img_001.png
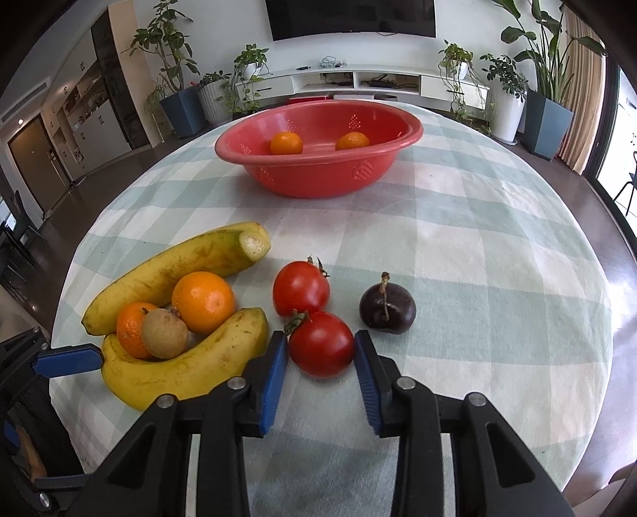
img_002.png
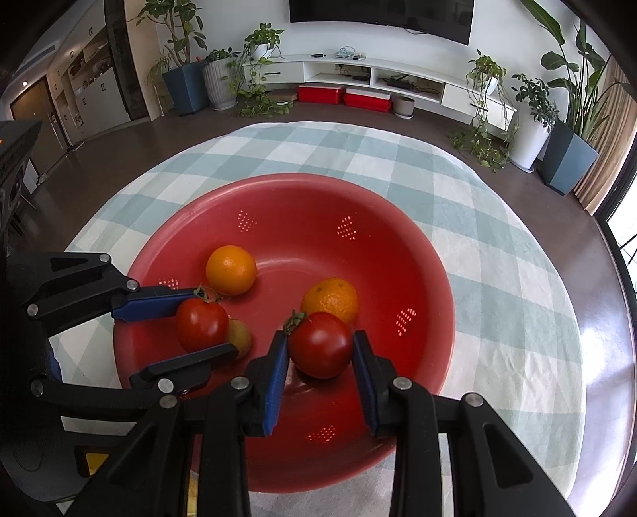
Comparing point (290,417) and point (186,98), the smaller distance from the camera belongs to point (290,417).
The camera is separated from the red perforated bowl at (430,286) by 119 millimeters.
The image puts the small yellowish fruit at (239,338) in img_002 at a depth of 139 millimeters.
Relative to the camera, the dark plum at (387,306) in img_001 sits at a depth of 114 millimeters.
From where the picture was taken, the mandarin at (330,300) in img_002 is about 140 millimeters away.
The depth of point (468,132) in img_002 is 1316 millimeters.
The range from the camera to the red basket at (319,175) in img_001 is 160 millimeters.
